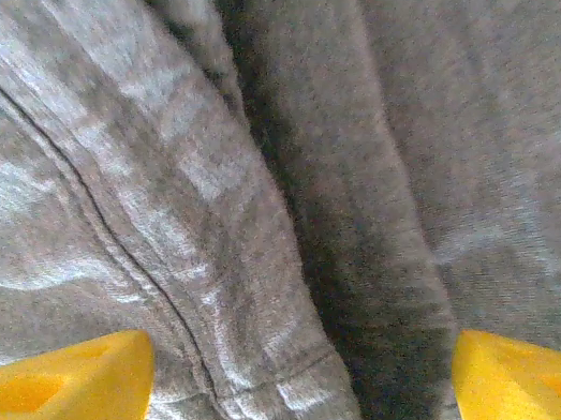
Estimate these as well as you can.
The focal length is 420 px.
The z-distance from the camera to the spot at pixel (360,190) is 11.3 centimetres.
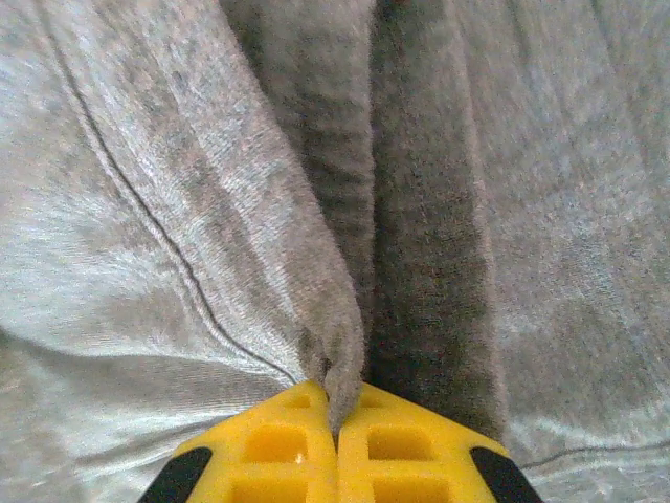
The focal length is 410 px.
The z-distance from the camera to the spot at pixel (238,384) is 14.5 centimetres.
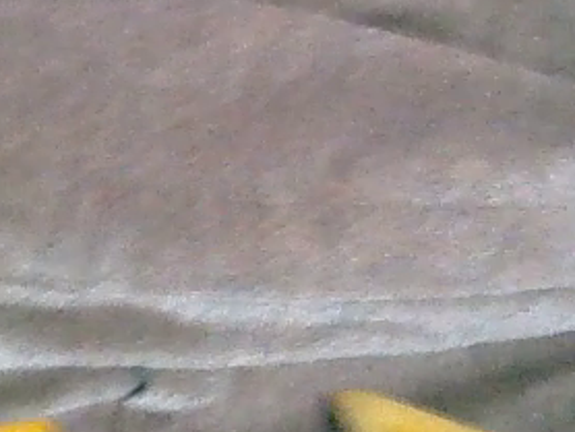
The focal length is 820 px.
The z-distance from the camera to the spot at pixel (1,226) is 15.4 centimetres.
